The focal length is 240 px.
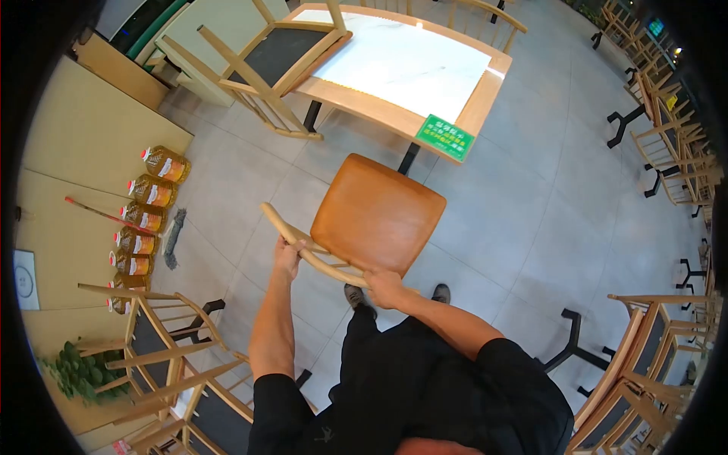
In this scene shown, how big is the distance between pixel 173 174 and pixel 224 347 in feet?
4.878

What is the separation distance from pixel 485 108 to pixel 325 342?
1363 millimetres

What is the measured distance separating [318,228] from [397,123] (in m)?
0.501

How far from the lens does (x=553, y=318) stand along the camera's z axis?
3.800 ft

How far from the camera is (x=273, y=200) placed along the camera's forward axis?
1.436m

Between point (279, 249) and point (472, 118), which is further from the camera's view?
point (472, 118)

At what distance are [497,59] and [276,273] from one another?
102.8 centimetres

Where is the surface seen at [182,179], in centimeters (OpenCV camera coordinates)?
(-168.6, -51.4, 151.0)

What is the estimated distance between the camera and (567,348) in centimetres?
95.5

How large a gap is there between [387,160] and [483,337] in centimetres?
124.3

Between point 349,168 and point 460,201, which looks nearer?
point 349,168

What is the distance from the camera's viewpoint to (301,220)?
1476mm

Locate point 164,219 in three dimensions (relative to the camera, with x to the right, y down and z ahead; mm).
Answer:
(-1895, -157, 1488)

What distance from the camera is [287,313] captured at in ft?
1.435

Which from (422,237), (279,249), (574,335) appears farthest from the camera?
(574,335)

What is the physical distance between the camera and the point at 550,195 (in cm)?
118.8

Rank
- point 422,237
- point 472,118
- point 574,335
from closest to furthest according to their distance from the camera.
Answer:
point 472,118 → point 422,237 → point 574,335

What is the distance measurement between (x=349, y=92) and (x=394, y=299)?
629 mm

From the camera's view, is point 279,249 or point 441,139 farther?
point 441,139

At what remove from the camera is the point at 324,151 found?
1.426 m

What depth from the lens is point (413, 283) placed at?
127.5cm

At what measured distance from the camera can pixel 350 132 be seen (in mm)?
1415

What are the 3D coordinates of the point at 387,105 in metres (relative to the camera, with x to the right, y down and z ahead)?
(0.044, -0.398, 0.625)
